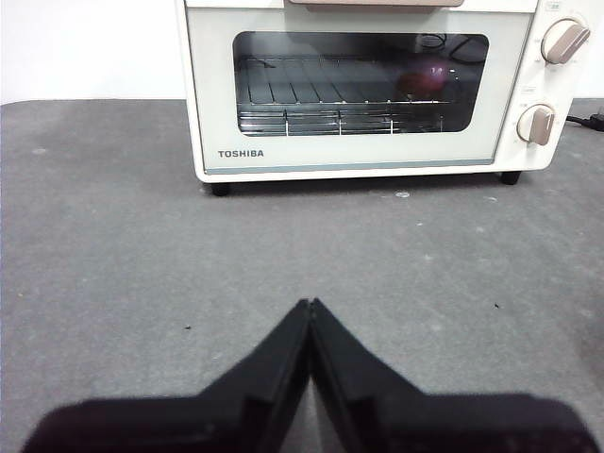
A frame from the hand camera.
In its own frame, the gripper should go toward the oven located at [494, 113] by 0.175 metres to the right and 0.029 metres up.
In the pointing direction, the distance still to close between the jaws and the oven is 0.317 metres.
